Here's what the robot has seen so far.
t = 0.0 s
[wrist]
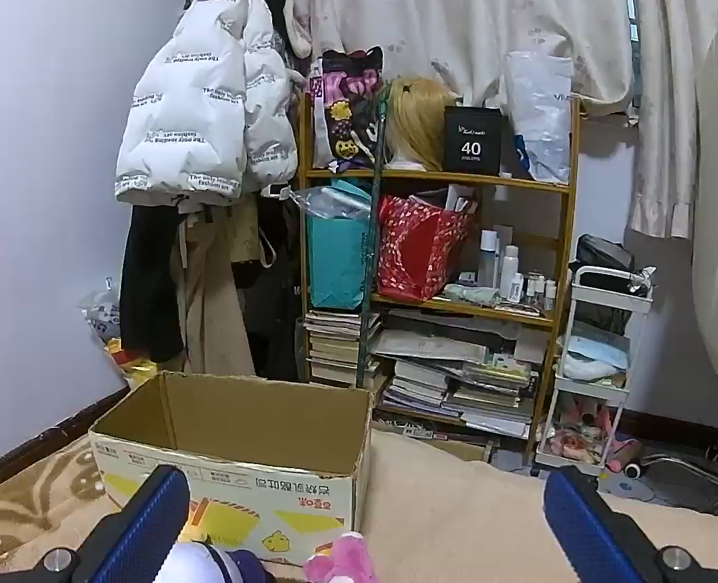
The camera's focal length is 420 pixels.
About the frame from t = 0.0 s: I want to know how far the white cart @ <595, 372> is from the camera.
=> 0.881 metres.
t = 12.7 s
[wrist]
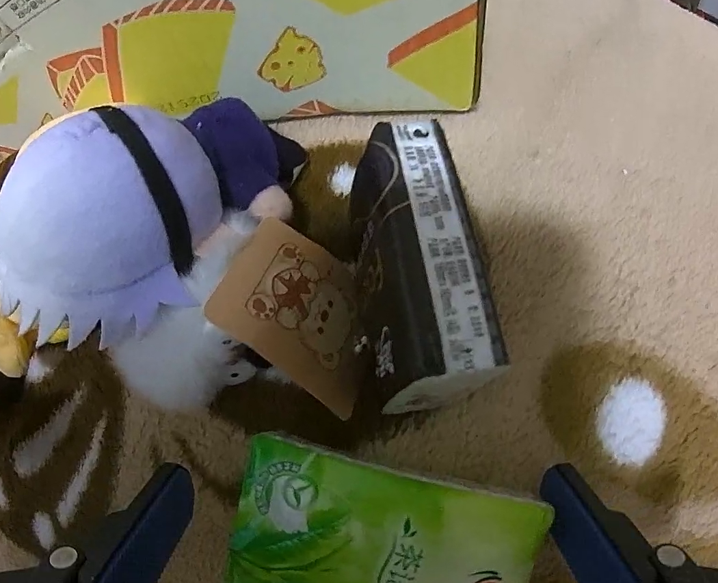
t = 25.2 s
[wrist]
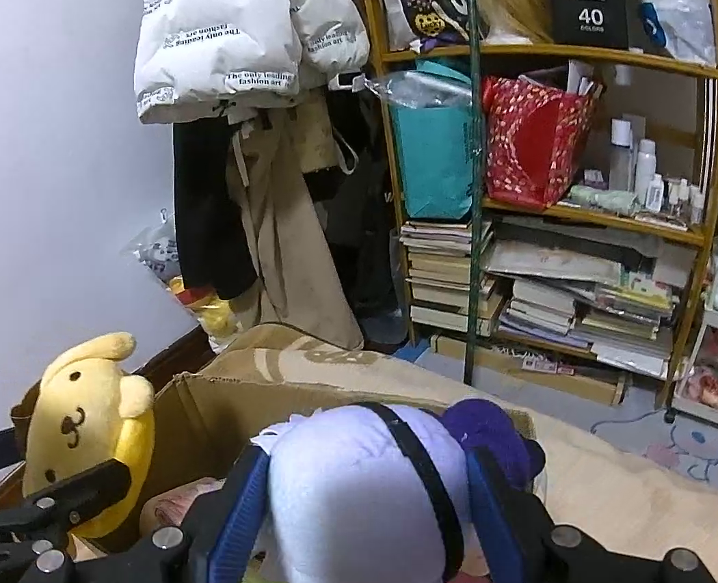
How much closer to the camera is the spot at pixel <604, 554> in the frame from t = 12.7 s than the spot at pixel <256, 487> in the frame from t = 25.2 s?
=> 0.031 metres.
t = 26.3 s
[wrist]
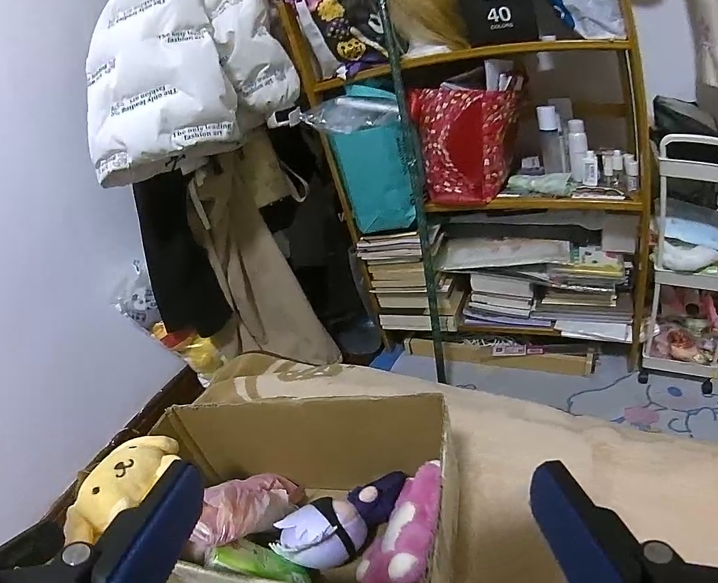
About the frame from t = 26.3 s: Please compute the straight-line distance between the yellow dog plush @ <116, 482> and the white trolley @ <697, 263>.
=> 0.941 metres.
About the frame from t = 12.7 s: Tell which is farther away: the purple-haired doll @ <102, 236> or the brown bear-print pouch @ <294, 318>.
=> The brown bear-print pouch.
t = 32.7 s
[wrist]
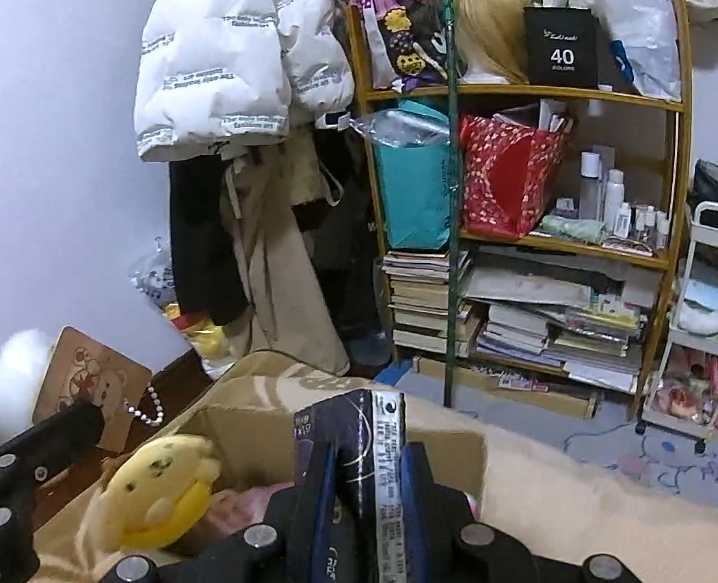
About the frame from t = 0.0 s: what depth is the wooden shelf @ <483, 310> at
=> 1.003 metres.
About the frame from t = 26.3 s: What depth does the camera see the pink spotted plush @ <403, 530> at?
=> 0.240 metres.
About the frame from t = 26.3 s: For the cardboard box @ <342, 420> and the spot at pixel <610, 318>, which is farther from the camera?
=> The spot at pixel <610, 318>.
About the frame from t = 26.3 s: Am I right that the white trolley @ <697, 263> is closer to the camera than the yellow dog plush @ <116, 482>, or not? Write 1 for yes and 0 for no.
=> 0
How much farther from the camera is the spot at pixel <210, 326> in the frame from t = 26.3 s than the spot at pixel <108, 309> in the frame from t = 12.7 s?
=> 0.960 metres.
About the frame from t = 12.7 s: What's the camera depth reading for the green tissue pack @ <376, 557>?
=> 0.079 metres.
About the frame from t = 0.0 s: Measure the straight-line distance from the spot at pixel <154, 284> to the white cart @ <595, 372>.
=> 1.138 metres.
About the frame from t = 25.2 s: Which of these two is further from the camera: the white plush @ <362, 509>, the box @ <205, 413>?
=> The box.
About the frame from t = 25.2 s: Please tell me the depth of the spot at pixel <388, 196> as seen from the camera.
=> 1.049 metres.
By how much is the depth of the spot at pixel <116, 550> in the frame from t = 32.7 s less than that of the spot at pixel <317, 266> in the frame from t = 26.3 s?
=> 1.013 metres.
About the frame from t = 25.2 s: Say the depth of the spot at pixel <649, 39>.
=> 0.534 metres.
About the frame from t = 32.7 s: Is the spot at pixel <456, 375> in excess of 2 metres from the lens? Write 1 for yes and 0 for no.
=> 0
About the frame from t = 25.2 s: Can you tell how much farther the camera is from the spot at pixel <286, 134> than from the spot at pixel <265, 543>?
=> 0.813 metres.
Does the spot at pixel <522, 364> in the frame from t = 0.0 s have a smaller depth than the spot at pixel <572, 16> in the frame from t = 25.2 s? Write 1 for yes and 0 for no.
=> 0
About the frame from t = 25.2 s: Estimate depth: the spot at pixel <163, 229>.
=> 1.036 metres.
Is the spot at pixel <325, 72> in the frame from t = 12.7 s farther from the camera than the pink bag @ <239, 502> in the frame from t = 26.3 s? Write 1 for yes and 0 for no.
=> 0
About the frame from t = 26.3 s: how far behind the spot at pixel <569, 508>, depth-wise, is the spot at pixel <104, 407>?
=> 0.984 metres.
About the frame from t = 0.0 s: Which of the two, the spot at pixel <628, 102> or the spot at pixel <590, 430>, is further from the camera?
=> The spot at pixel <590, 430>.
